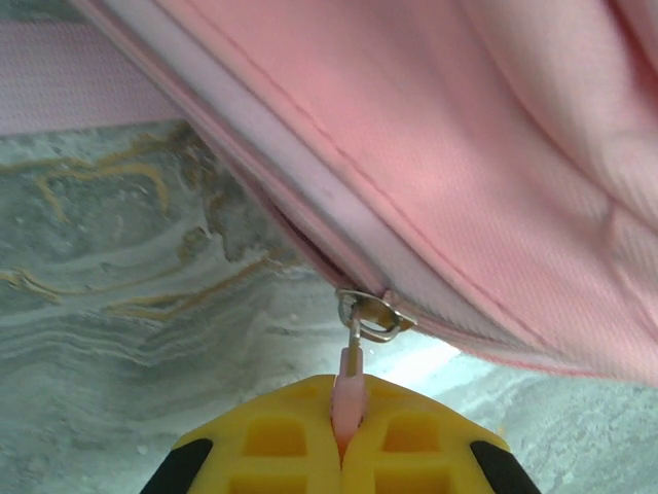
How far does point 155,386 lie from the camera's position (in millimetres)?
108

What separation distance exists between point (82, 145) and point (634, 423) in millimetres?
216

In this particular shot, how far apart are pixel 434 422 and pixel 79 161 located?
10.2 cm

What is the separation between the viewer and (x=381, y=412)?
73 millimetres

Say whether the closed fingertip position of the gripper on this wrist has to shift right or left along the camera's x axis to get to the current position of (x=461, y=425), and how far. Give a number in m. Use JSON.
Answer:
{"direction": "right", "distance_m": 0.020}

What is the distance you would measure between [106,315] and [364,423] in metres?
0.074

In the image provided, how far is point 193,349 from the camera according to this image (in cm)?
11.1

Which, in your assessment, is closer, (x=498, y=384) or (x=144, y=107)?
(x=144, y=107)

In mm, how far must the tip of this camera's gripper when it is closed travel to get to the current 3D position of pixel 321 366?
29

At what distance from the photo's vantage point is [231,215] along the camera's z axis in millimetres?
113

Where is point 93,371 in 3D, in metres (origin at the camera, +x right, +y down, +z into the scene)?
(-0.063, 0.032, 0.104)

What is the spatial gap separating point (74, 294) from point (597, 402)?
0.183 meters

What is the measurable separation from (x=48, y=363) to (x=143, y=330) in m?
0.023

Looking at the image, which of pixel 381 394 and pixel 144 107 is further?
pixel 144 107

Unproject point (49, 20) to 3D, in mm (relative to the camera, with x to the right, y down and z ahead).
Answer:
(-70, -56, 98)

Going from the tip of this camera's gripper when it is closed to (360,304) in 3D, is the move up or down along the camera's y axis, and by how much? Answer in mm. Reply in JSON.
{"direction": "up", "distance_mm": 23}

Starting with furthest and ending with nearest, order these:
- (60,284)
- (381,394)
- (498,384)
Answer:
1. (498,384)
2. (60,284)
3. (381,394)

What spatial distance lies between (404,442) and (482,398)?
0.081m

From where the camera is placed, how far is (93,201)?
10.2 cm

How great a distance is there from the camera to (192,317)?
0.362ft

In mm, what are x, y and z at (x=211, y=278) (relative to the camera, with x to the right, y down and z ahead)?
(-34, 8, 111)

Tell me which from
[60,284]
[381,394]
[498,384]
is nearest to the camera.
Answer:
[381,394]

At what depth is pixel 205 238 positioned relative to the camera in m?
0.111

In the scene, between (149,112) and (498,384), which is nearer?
(149,112)

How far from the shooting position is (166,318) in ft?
0.356

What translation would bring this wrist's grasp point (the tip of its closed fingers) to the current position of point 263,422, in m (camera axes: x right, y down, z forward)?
(-0.014, -0.004, -0.022)

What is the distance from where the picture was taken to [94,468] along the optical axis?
0.104 meters
